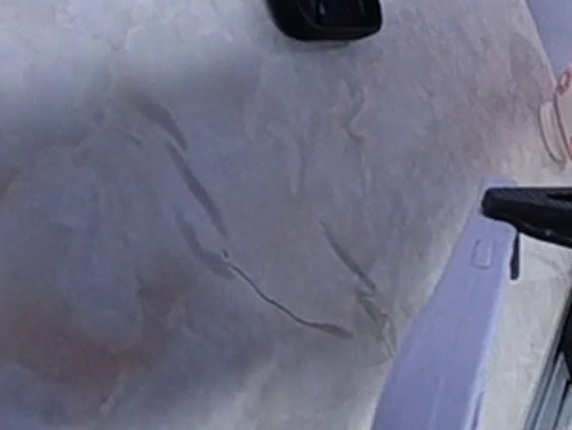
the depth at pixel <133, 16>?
20.2 centimetres
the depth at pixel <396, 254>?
29.6 centimetres
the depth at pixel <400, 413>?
8.7 centimetres
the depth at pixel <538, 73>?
55.3 centimetres
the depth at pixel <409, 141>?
32.8 centimetres
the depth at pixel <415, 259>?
30.9 centimetres
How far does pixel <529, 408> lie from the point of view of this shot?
39.1 centimetres
